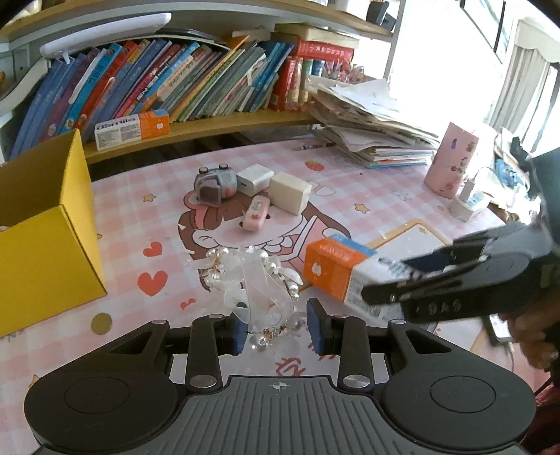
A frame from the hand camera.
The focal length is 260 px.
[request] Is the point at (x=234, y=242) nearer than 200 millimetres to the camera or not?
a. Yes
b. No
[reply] b
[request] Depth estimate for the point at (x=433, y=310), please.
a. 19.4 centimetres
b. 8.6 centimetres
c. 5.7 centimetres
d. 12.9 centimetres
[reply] d
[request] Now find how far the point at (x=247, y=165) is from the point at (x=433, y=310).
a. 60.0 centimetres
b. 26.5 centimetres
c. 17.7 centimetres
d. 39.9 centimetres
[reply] d
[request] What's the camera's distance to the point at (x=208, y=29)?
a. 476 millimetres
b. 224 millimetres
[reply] a
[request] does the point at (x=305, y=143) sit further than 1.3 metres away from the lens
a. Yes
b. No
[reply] b
